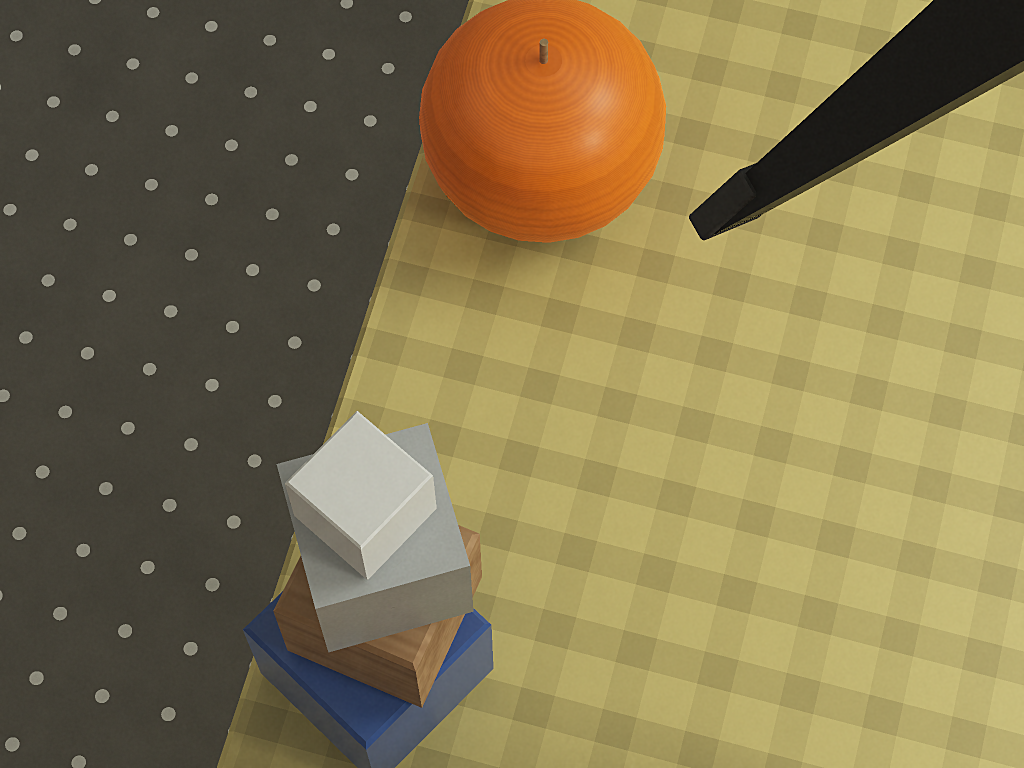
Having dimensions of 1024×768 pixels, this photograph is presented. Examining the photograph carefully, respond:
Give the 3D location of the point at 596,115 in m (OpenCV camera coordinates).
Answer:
(0.025, -0.079, 0.649)

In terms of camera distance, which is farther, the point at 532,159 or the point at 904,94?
the point at 532,159

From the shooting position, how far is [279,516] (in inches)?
60.17

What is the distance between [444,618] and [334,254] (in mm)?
1058

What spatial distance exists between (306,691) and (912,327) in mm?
228

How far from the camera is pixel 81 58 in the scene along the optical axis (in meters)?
1.669

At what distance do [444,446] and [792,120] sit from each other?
160 mm

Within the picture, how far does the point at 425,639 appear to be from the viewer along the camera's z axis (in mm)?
564

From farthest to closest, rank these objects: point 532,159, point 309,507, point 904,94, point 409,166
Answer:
point 409,166 → point 532,159 → point 309,507 → point 904,94

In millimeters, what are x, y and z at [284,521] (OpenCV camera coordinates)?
(-157, 95, 1527)

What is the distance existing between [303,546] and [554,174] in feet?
0.550

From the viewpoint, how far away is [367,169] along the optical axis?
1.632 m

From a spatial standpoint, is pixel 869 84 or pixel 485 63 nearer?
pixel 869 84

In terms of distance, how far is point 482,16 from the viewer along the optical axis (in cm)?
66.9

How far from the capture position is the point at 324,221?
161.6 cm

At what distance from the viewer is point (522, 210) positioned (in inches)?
26.00

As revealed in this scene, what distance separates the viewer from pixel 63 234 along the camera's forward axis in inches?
63.49
